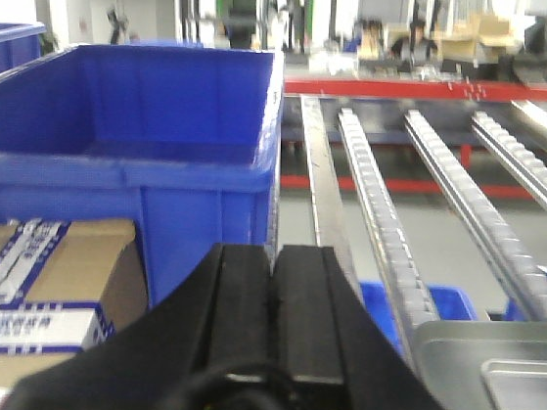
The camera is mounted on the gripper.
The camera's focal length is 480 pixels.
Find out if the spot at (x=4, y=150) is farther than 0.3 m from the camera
yes
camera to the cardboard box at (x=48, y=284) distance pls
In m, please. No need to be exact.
about 0.35 m
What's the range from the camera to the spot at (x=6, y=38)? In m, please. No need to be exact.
about 0.76 m
